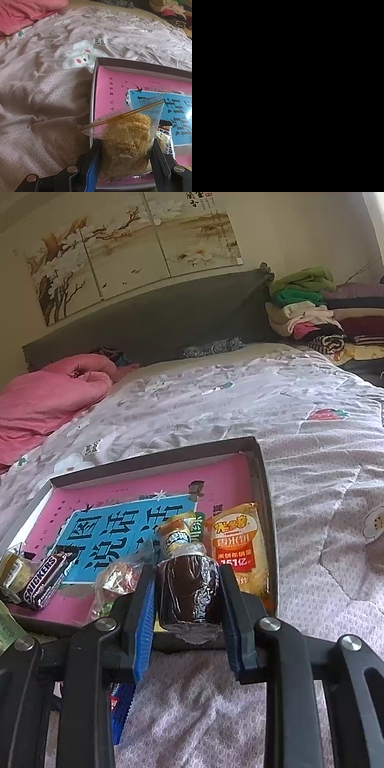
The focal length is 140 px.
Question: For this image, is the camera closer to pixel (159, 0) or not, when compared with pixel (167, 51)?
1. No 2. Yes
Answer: 1

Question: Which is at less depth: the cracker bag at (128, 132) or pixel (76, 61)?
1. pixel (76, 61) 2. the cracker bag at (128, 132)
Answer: 2

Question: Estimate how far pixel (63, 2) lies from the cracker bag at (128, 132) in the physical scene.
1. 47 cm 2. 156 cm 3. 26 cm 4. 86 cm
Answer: 4

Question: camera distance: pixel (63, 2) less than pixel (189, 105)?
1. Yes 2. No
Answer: 2

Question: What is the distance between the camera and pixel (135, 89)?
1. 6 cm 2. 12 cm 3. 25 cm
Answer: 3

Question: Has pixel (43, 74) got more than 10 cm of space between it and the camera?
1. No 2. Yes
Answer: 2

